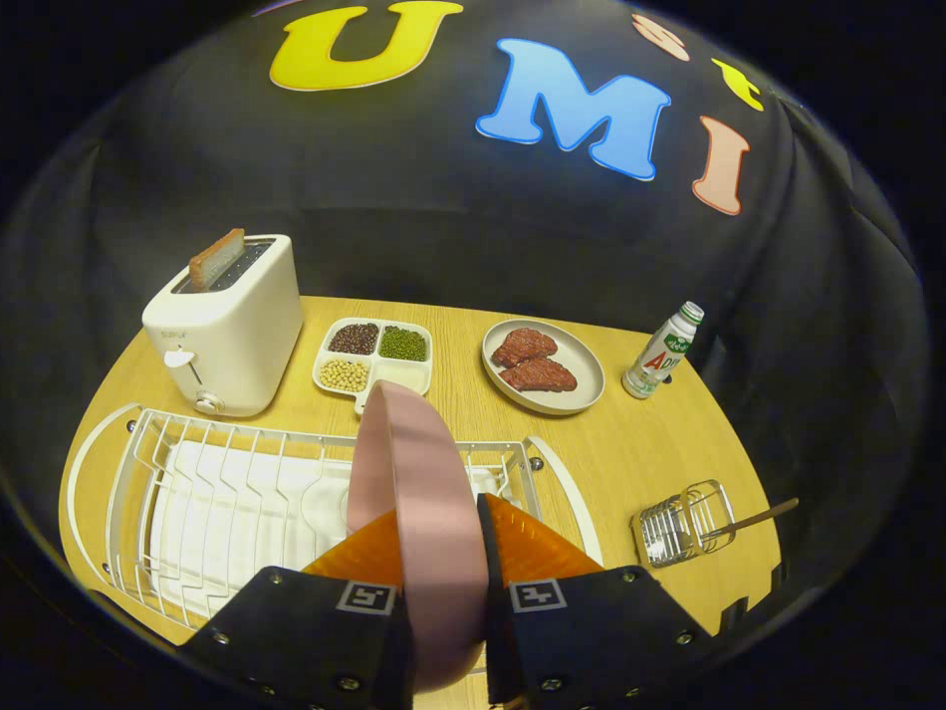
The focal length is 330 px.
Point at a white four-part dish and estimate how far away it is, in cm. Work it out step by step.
Location: (376, 358)
Edge pixels: (314, 361), (431, 373)
Span in the image = √((431 − 314)² + (373 − 361)²) = 118 px
Real span ≈ 16.0 cm
Depth = focal length × real span ÷ span in the image = 330 × 16.0 ÷ 118 = 44.7 cm
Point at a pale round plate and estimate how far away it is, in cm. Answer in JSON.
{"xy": [584, 362], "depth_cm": 52.3}
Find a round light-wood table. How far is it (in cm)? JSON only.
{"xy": [667, 448], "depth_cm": 42.2}
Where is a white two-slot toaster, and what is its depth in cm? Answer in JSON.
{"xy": [224, 329], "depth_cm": 23.4}
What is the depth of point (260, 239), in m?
0.340
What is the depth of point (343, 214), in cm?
46.9
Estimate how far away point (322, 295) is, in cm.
57.9
